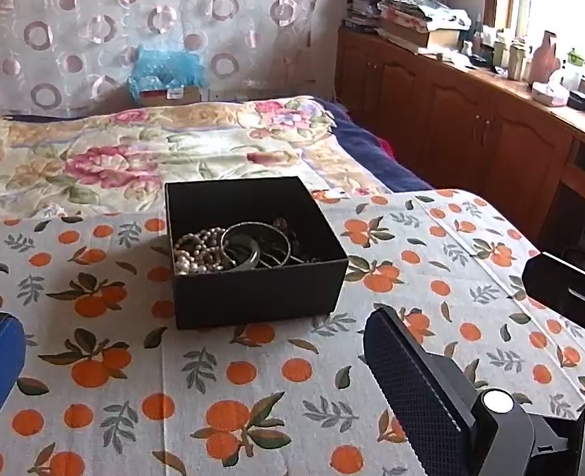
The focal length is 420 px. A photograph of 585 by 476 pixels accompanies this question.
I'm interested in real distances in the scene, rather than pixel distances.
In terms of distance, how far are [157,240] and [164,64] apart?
1.83m

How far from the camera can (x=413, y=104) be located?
1.82 metres

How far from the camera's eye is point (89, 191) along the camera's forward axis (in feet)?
3.12

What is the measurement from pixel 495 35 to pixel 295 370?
1.94 m

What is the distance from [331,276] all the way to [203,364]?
0.11 metres

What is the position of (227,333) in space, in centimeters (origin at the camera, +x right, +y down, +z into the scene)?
(-4.7, 7.3, 31.4)

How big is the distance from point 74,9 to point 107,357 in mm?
1977

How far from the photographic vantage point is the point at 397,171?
1.24 meters

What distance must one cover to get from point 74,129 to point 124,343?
120.8 cm

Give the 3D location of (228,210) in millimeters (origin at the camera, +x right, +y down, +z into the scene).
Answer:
(-61, -26, 396)

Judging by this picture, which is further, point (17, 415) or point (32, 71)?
point (32, 71)

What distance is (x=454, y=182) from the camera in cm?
167.6

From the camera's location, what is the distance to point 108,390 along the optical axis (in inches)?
9.99

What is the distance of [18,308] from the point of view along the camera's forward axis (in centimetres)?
29.0

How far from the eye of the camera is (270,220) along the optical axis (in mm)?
413

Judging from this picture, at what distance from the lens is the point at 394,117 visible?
1964 mm

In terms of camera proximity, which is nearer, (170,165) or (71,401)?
(71,401)

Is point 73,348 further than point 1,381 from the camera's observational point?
Yes

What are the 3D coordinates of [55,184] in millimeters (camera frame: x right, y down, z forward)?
(-607, -131, 964)

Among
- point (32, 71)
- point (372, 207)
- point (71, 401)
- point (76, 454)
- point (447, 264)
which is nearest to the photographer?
point (76, 454)

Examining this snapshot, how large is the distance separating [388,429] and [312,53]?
226.0cm

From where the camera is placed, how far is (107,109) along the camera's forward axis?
6.391 feet

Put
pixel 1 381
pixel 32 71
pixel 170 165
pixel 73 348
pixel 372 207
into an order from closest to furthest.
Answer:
pixel 1 381 < pixel 73 348 < pixel 372 207 < pixel 170 165 < pixel 32 71
